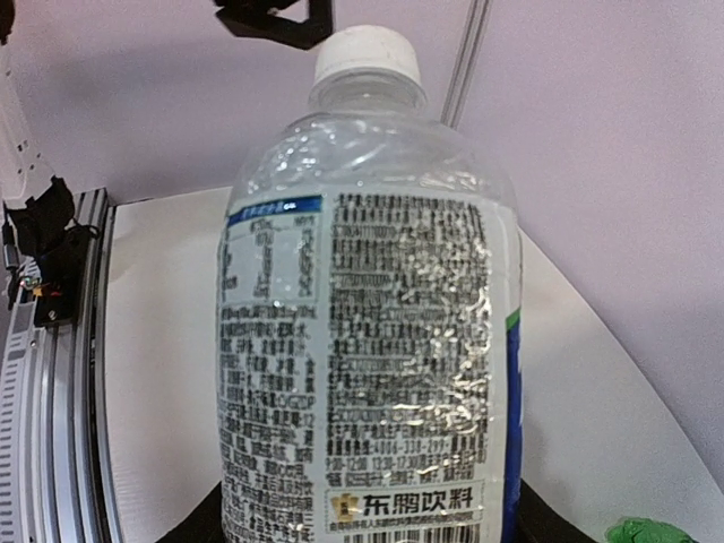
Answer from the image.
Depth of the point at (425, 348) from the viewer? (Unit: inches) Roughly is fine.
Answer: 2
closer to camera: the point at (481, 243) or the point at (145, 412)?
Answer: point at (481, 243)
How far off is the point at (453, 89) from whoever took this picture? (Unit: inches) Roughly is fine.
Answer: 30
